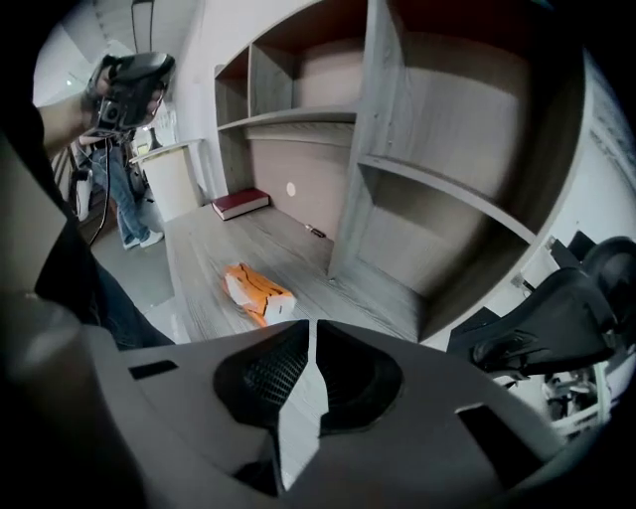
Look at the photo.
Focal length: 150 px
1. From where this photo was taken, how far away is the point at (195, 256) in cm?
Approximately 38.5 centimeters.
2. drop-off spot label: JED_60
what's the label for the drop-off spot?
it's JED_60
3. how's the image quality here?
it's a bit soft and strongly warped by a wide-angle lens, with dark corners.
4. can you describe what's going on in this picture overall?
a gripper is pointed at a pale wood-look desk with open shelves above it, and a few small things are lying on top. someone's arm is holding a dark handheld device on the left, and another person in jeans is standing further back. there's a dark office chair off to the right.
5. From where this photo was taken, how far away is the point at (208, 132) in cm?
Looks like 84.2 centimeters.
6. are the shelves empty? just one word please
yes
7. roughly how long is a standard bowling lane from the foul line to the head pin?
it's about 60 feet, or a little over 18 meters.
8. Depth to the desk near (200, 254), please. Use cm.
Depth: 39.3 centimeters.
